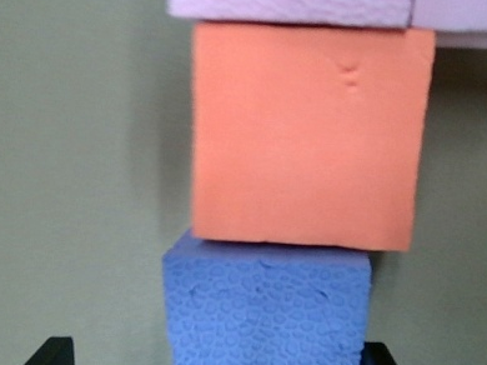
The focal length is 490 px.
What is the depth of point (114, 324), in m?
0.21
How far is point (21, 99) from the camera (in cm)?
19.8
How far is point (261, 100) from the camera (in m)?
0.13
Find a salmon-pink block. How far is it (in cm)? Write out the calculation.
Location: (310, 113)
Endpoints: (195, 132), (420, 140)
Size in the image = sqrt((420 - 195)^2 + (140 - 132)^2) = 225 px
True size ≈ 5.9 cm
Distance from the camera = focal length * true size / size in the image = 490 * 5.9 / 225 = 12.8 cm
